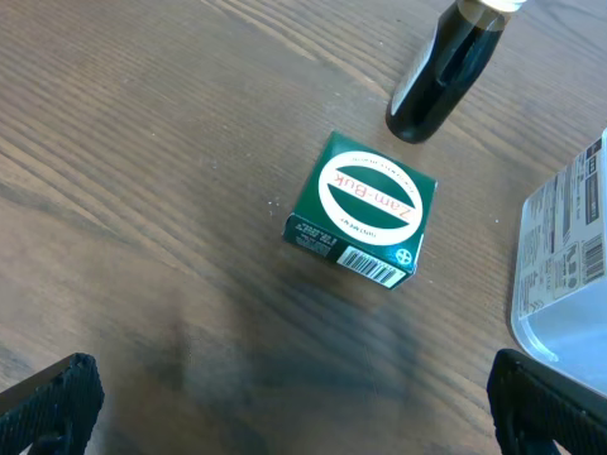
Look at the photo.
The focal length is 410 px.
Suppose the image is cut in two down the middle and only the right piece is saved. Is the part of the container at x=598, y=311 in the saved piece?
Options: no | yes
yes
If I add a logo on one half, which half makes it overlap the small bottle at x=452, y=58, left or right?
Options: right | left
right
